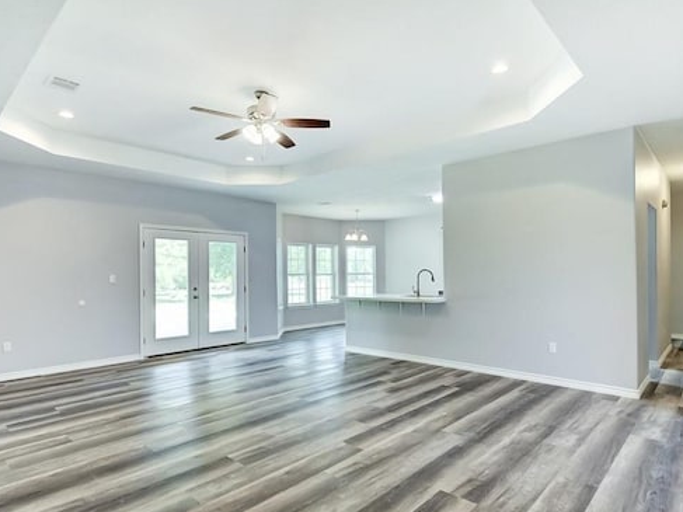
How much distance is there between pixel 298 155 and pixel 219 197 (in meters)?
2.13

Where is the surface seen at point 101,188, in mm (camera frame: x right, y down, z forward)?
(-3492, -971, 6426)

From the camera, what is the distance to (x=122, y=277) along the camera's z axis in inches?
258

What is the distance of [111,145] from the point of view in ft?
19.1

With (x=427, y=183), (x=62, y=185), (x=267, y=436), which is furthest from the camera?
(x=427, y=183)

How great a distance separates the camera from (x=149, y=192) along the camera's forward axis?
22.7 feet

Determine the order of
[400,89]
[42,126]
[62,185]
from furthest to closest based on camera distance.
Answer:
[62,185]
[42,126]
[400,89]

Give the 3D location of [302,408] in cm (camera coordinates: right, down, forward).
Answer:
(-37, 145, 410)

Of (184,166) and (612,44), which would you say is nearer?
(612,44)

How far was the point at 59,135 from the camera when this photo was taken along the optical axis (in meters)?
5.38

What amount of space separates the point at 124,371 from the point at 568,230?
229 inches

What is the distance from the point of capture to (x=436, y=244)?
11.0 meters

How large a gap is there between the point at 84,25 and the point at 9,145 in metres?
2.73

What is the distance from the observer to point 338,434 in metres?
3.46

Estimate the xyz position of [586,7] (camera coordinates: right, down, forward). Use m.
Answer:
(1.34, -1.35, 2.43)

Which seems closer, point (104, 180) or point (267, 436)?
point (267, 436)

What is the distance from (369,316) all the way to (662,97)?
457 cm

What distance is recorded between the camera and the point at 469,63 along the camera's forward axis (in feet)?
11.9

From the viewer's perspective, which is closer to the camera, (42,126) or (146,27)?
(146,27)

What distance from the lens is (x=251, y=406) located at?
420 centimetres

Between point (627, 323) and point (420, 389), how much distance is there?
86.9 inches

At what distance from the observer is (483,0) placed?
2.74 meters

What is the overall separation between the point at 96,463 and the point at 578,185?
16.8ft
